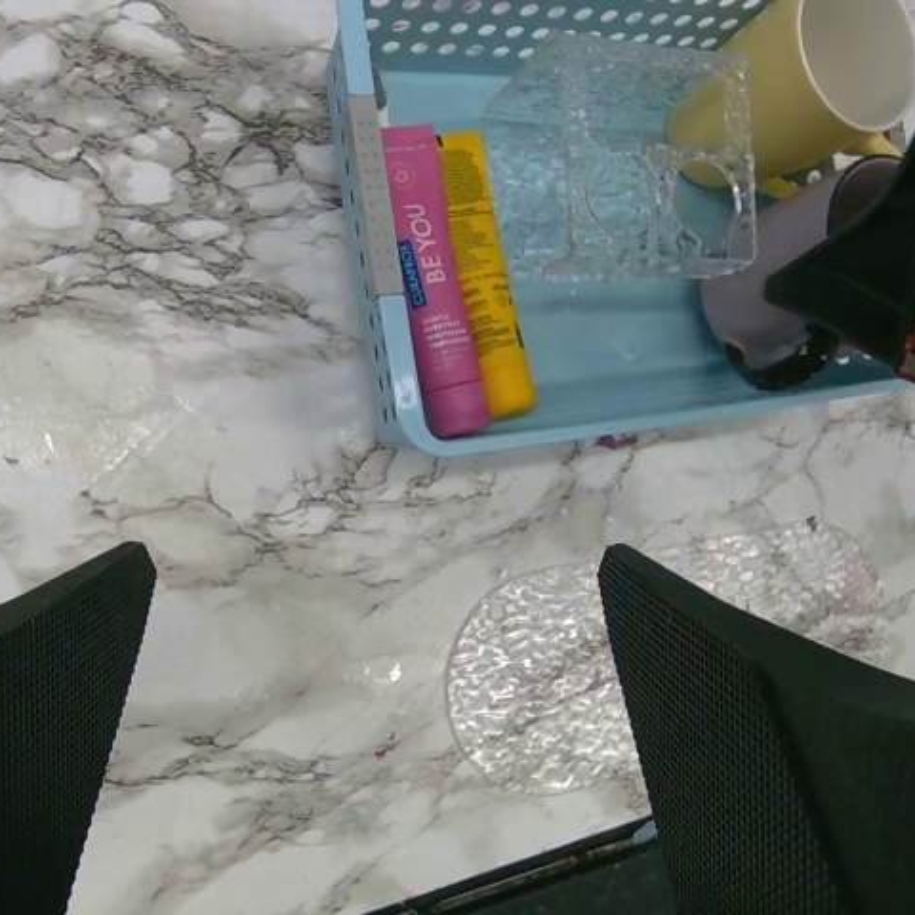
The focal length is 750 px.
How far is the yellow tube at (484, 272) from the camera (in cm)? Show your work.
Real size ~ 14.9 cm
Opposite edges: (455, 134), (514, 414)
Size in pixels = sqrt((514 - 455)**2 + (414 - 134)**2) = 286 px
Distance from the camera = focal length * real size / size in pixels = 750 * 14.9 / 286 = 39.1 cm
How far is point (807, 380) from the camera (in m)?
0.359
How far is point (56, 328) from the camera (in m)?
0.329
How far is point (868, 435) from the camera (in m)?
0.475
